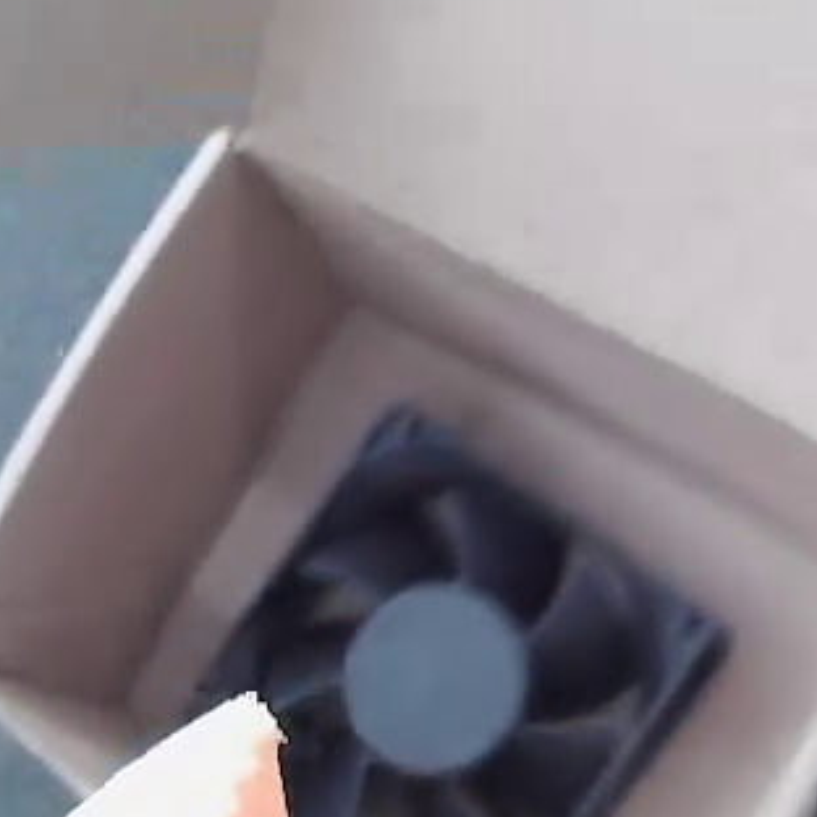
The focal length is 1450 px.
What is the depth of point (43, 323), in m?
0.389
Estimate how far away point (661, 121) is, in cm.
23.8
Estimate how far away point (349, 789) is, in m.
0.314
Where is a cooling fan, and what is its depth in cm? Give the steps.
Position in the image: (435, 682)
Edges: (278, 576), (606, 810)
Apparent size = √((606 − 278)² + (810 − 576)²) = 403 px
Real size ≈ 9.1 cm
Depth = focal length × real size / apparent size = 1450 × 9.1 / 403 = 32.7 cm
